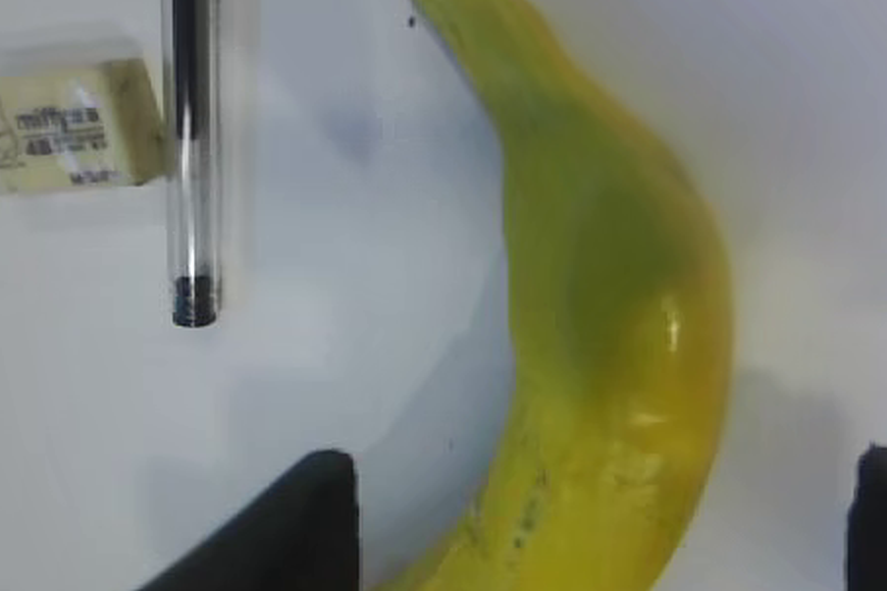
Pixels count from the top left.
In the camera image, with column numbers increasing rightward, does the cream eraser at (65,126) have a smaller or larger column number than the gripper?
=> smaller
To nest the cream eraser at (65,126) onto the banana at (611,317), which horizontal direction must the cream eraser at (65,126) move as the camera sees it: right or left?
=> right
